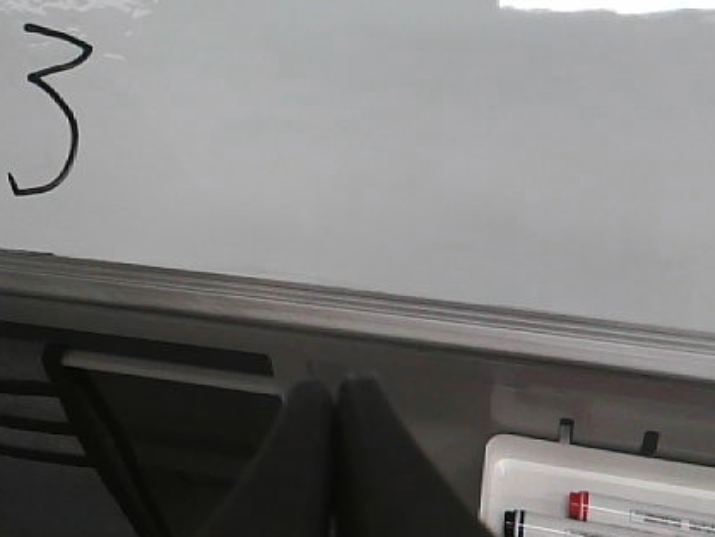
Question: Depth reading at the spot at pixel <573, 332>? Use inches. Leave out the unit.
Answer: 12.6

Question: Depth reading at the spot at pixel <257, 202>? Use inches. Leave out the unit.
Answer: 13.3

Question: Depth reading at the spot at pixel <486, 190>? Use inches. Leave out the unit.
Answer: 12.4

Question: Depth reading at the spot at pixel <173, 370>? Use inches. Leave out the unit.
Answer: 18.5

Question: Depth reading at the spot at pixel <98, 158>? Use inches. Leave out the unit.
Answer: 13.9

